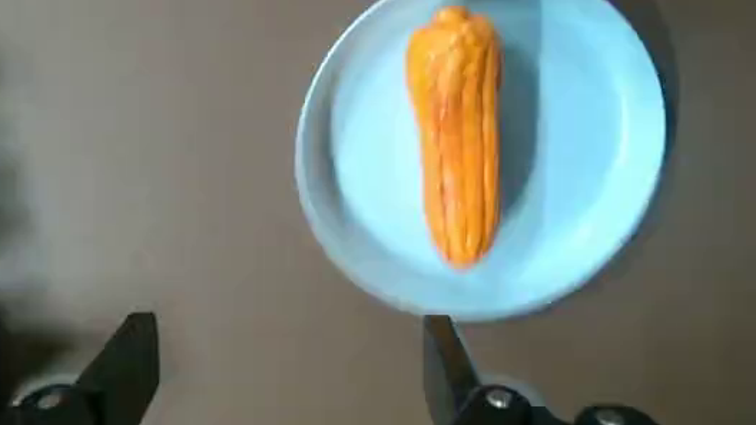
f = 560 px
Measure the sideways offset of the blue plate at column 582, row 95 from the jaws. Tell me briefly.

Probably 0.142 metres right.

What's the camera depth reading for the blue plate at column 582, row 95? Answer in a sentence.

I'd say 0.287 metres.

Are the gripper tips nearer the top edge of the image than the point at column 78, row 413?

Yes.

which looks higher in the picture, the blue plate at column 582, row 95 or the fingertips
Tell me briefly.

In the picture, the blue plate at column 582, row 95 appears higher than the fingertips.

